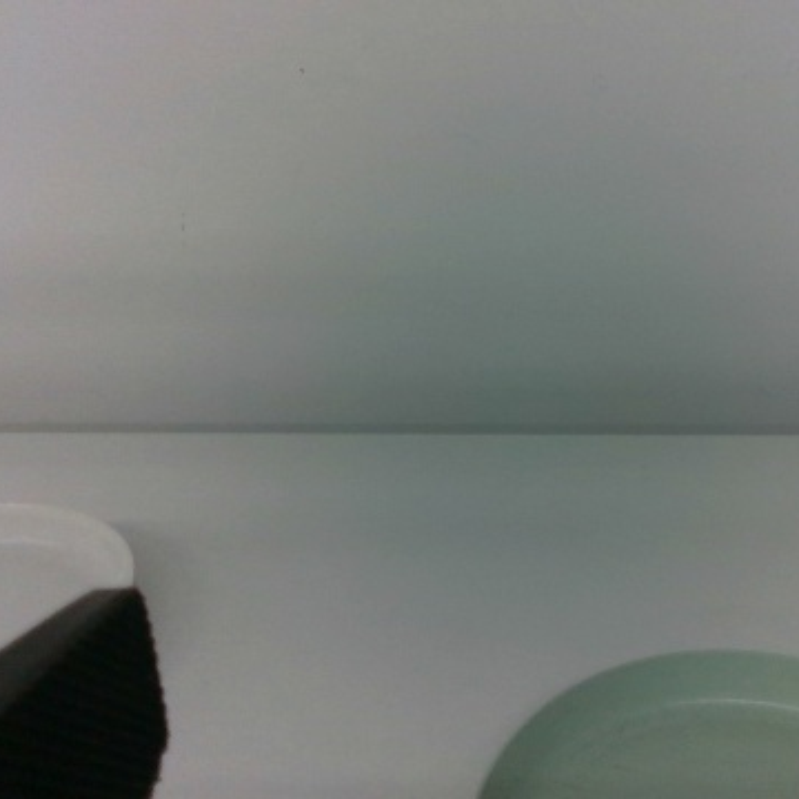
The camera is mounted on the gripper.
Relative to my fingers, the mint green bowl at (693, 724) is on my right.
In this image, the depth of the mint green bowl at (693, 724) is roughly 16 in.
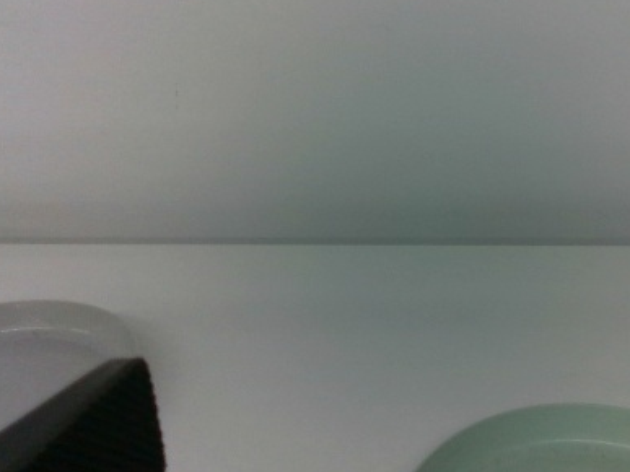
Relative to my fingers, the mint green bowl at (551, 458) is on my right.
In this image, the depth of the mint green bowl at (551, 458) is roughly 16 in.
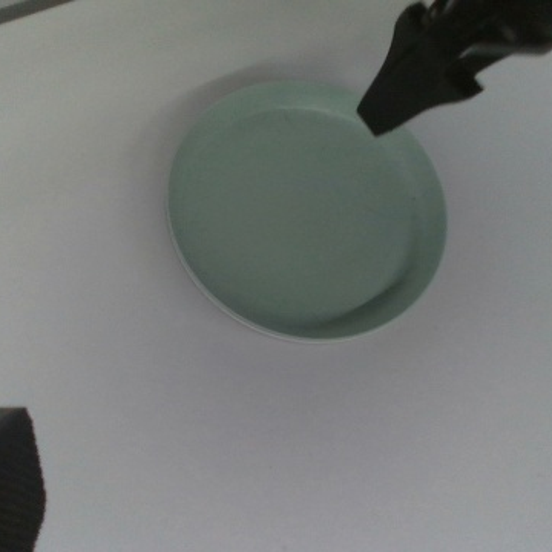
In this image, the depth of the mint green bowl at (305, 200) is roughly 19 in.
